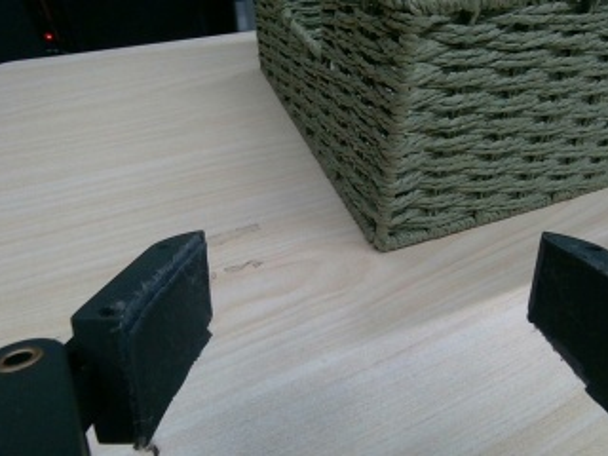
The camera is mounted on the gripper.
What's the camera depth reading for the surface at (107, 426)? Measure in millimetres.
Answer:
roughly 73 millimetres
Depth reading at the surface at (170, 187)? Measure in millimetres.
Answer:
roughly 269 millimetres
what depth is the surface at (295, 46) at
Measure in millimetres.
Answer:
roughly 276 millimetres
